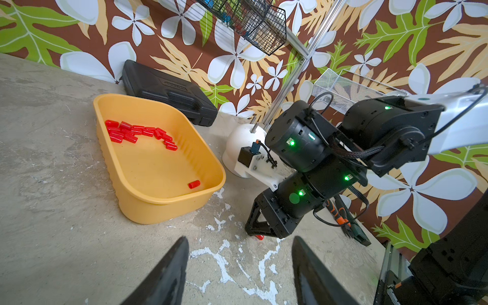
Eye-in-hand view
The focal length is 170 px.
**How far should the end effector advance along its axis to be level with the yellow tray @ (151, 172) in metres? Number only.**
0.194

**Check: the yellow tray lies to the left of the end effector? Return a boolean.**
true

**Distance, please: fingertips to the black case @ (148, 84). Measure in metres. Number only.**
0.449

